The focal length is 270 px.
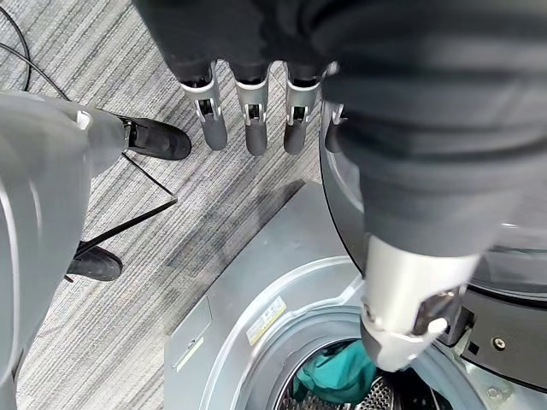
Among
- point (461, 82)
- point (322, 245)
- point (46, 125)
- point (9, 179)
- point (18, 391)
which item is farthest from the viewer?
point (18, 391)

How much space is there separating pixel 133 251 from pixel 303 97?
1.827 ft

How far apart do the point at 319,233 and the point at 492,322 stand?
283 millimetres

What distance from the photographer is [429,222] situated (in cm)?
4.7

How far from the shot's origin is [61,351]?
0.580m

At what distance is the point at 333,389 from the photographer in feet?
1.282

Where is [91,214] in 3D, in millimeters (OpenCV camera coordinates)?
(-372, -6, 516)

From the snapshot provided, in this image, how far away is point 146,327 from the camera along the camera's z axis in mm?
620

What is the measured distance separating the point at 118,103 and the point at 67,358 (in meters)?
0.569

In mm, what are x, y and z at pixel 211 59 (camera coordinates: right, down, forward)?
(-21, -48, 80)

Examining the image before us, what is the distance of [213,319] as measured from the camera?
0.523 meters

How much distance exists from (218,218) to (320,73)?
53.0 cm

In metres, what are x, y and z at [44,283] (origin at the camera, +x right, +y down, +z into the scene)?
(-0.133, 0.037, 0.146)

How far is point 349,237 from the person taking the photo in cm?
33.7

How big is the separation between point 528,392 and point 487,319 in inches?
2.83

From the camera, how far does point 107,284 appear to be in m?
0.565

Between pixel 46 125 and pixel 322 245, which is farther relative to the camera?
pixel 322 245

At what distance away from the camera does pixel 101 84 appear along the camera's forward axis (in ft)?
1.505

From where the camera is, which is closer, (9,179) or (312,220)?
(9,179)

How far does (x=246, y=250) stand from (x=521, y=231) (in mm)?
479

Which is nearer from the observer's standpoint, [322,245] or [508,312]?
[508,312]

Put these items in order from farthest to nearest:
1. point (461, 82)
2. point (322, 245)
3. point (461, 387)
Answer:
point (322, 245) > point (461, 387) > point (461, 82)

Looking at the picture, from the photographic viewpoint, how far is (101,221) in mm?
526
